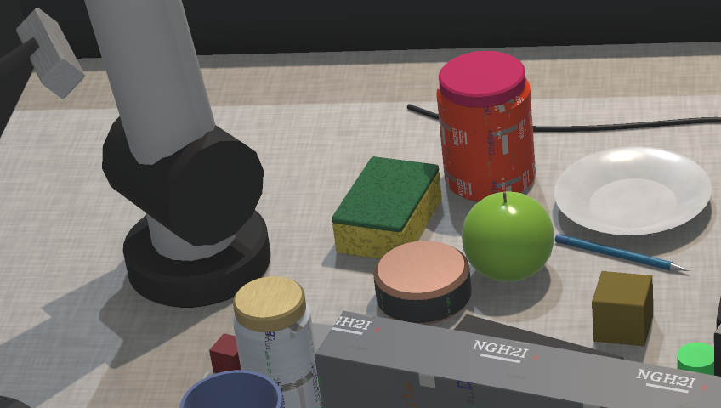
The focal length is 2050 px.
What's the camera depth reading for the block near (224, 354)? (Unit: feet) No need to be exact. Leave out the unit. Answer: 6
The sponge near (386, 206) — depth? (Unit: feet) No need to be exact. Leave out the unit. Answer: 6
The spot at pixel (675, 29) is how far from the camera? (Unit: feet) No need to be exact. Leave out the unit. Answer: 7
How far off is the plate near (633, 190) from whoever took this picture? (Unit: feet) No need to be exact. Leave out the unit. Answer: 6
From where this photo was taken, how far away is the can near (422, 282)? (Unit: feet) No need to be exact. Leave out the unit. Answer: 6
